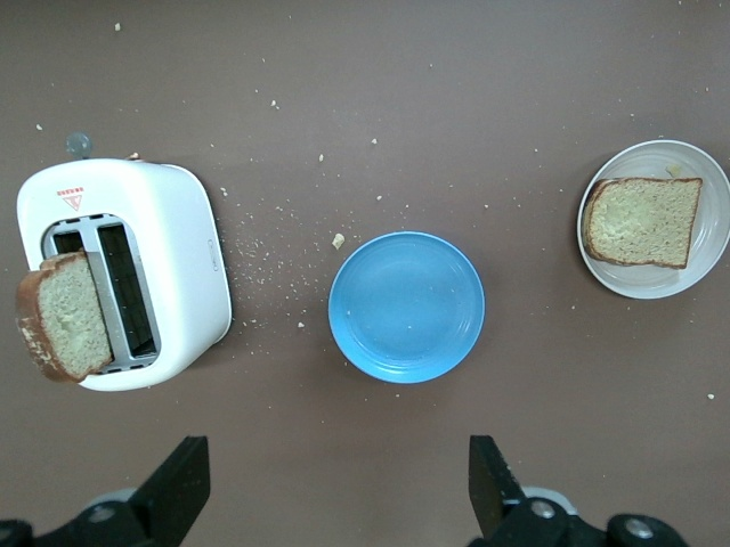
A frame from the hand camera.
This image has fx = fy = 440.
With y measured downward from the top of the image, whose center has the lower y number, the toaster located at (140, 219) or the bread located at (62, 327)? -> The toaster
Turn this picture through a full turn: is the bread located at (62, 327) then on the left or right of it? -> Left
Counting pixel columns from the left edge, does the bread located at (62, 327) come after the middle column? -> No
